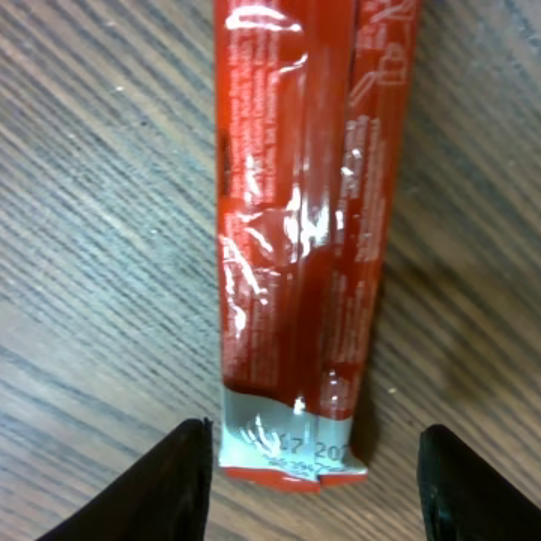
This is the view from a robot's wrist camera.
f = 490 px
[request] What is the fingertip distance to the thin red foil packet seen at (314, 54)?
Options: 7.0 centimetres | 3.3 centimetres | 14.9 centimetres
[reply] 7.0 centimetres
